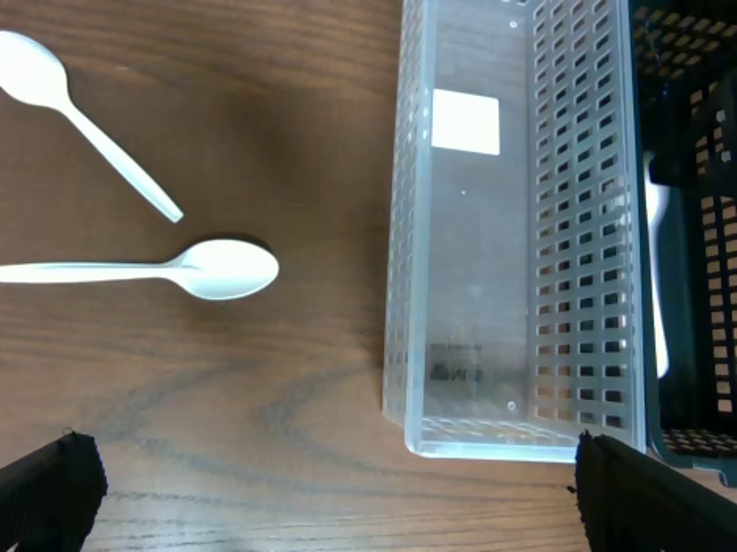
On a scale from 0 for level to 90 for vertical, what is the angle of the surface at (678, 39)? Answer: 85 deg
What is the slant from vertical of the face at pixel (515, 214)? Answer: 89 deg
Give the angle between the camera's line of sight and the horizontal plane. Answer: 72 deg
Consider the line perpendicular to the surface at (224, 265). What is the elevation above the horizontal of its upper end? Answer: 83 deg
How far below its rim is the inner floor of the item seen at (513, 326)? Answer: 0.091 meters
